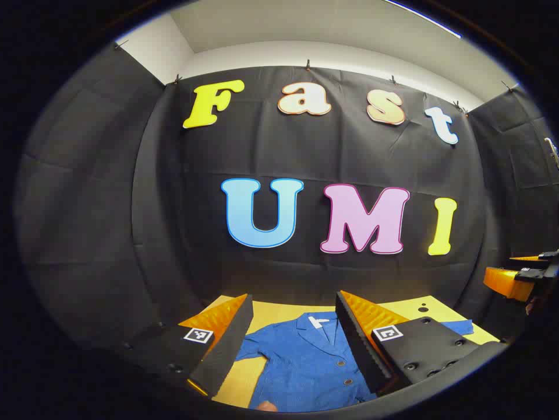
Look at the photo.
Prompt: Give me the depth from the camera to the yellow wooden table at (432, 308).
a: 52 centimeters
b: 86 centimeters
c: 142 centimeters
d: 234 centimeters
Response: a: 52 centimeters

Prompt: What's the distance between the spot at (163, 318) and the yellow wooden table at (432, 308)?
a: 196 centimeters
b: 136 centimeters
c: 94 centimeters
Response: b: 136 centimeters

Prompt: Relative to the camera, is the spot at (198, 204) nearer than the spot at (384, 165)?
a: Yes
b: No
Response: b: No

